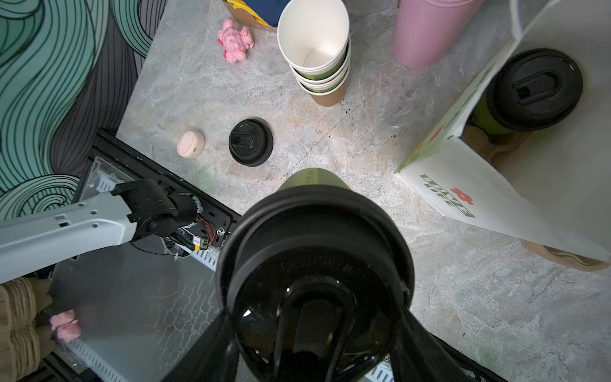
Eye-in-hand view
Forward gap along the approach axis between gripper tips and the cup at (x=312, y=23)? Reply in plain English.
Looks like 262mm.
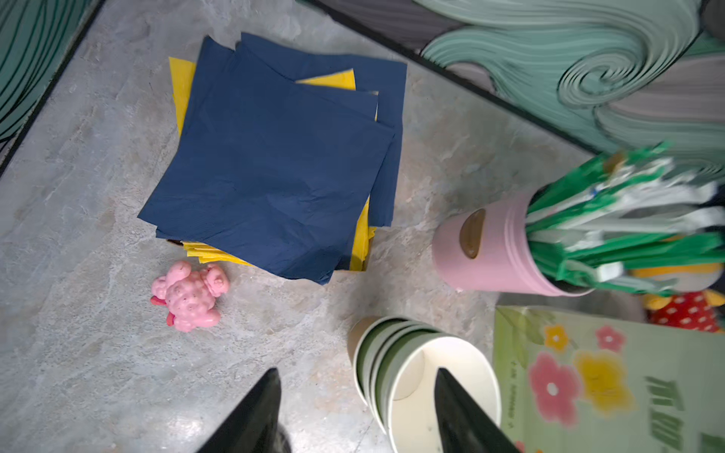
Forward gap along the approach axis between gripper tips and the round pink cup at (x=502, y=269)? Reply in plain English.
Looks like 151mm.
